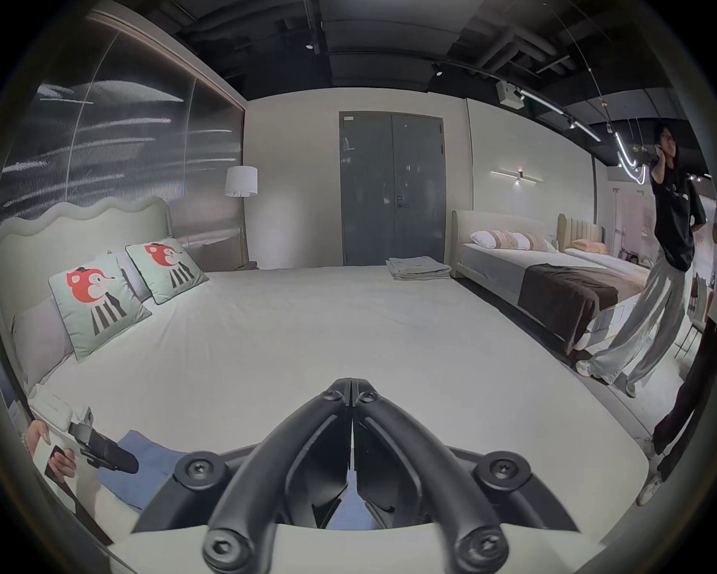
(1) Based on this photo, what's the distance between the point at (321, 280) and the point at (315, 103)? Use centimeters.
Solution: 279.6cm
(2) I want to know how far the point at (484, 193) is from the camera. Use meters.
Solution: 2.663m
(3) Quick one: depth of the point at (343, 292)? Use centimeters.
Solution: 89.7cm
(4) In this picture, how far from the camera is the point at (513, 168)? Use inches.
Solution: 98.9in
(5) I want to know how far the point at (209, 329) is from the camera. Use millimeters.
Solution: 587mm
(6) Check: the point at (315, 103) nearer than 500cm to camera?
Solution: Yes
